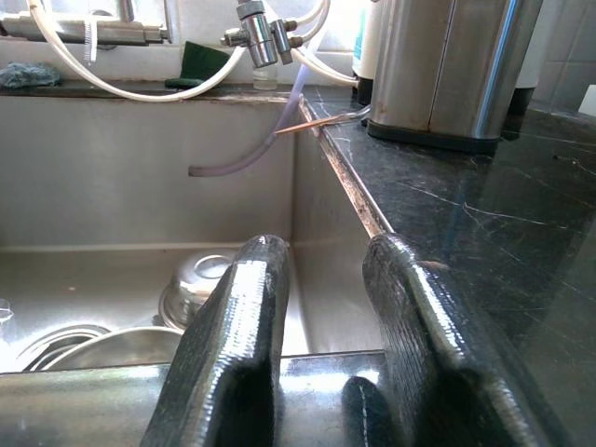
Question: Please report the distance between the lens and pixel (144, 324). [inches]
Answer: about 17.7 inches

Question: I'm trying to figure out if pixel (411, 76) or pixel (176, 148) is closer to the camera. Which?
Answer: pixel (411, 76)

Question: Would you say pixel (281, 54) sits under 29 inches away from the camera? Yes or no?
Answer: yes

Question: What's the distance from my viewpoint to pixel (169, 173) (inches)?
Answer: about 20.5 inches

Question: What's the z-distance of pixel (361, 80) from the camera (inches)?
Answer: about 17.2 inches

